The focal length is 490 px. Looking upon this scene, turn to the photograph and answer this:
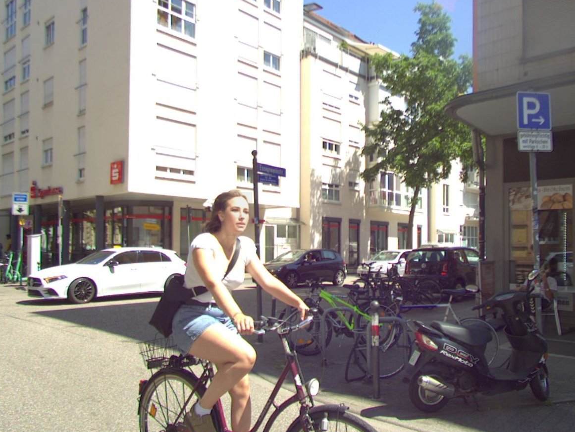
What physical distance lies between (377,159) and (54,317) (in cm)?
2835

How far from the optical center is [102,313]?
1089 centimetres

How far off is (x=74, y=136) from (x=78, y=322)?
14.1m

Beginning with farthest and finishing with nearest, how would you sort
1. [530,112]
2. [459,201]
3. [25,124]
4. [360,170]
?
[459,201] > [360,170] > [25,124] > [530,112]

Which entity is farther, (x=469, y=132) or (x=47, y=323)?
(x=469, y=132)

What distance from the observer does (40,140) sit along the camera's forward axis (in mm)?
24114

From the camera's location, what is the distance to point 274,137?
23192mm

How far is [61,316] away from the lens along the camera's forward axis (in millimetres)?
10320

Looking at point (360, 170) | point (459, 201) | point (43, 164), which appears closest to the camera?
point (43, 164)

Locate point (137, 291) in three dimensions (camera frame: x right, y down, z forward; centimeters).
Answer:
(-399, 197, 1333)

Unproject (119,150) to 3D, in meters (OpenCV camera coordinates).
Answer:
(-6.26, -2.36, 18.85)

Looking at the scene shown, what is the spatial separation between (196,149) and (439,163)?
13150mm

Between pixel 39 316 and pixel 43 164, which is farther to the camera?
pixel 43 164

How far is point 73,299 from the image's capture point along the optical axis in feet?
40.0

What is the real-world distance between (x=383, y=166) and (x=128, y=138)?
15.6 meters

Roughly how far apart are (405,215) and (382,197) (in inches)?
111

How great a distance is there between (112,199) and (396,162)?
15.6 meters

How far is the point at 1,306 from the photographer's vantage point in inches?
485

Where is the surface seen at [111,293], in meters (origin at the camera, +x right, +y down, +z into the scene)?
(-4.50, 1.94, 12.78)

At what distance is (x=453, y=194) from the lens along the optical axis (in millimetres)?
39922

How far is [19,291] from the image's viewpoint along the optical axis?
1608cm

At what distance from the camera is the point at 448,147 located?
25.2m

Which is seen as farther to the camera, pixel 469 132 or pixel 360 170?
pixel 360 170
